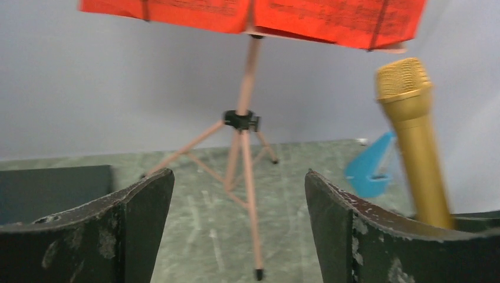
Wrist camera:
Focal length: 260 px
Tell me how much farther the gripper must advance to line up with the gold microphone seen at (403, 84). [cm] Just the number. 11.0
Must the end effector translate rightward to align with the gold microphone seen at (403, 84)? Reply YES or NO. YES
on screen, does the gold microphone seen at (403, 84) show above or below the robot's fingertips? above
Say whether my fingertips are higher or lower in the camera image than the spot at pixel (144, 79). lower
